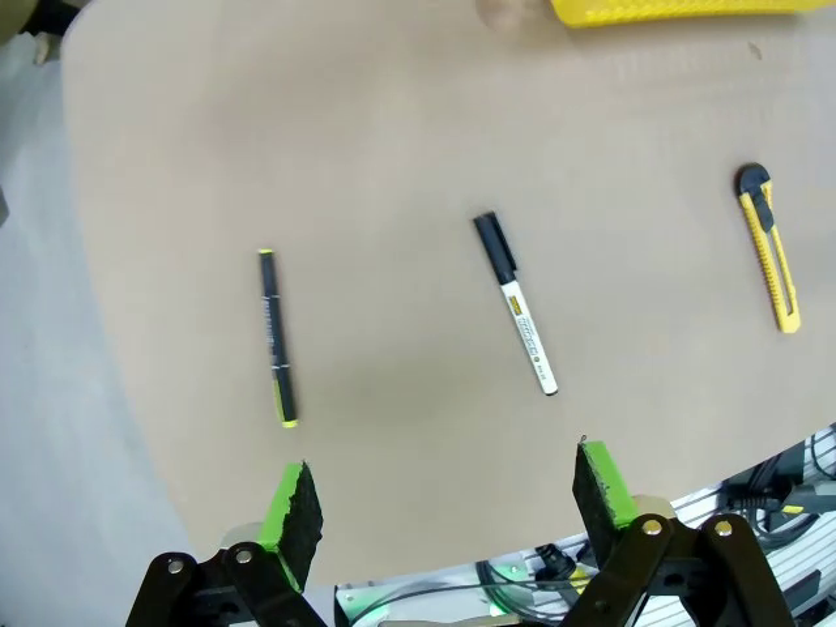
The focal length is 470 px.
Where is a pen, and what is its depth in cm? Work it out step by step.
Location: (276, 337)
Edges: (266, 249), (289, 427)
Span in pixels = sqrt((289 - 266)**2 + (427 - 249)**2) = 179 px
True span ~ 13.3 cm
Distance = focal length * true span / span in pixels = 470 * 13.3 / 179 = 34.9 cm
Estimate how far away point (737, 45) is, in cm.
28.2
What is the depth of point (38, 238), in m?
1.251
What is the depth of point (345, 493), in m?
0.357
